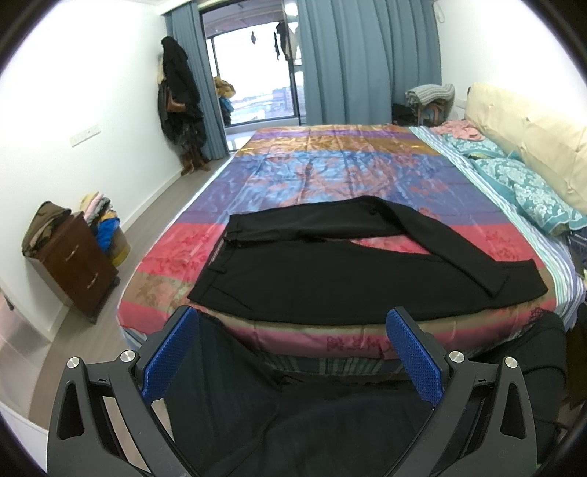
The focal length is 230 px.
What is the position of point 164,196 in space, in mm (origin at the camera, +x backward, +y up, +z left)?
(-2381, 569, 1517)

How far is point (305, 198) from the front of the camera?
2.491ft

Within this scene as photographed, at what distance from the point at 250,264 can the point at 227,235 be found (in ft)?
0.561

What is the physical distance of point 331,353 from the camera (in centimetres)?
34.3

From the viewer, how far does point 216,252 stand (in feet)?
1.853

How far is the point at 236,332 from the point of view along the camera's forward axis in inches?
14.55

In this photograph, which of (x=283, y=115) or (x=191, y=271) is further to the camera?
(x=283, y=115)

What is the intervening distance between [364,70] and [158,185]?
306.5 centimetres

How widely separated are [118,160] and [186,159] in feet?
3.931

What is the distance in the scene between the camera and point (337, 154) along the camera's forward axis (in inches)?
43.41

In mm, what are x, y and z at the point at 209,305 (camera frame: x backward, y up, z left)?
(-397, -117, 154)

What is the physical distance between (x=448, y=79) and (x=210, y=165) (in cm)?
373.2

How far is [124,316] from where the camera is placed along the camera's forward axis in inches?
18.27

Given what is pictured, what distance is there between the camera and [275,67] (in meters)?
3.099

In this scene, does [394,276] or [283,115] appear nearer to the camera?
[394,276]

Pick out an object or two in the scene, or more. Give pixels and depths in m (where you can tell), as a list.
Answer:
- brown cabinet (73, 264)
- bed (330, 173): 0.915 m
- pants (294, 273): 0.443 m

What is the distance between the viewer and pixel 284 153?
3.855 feet
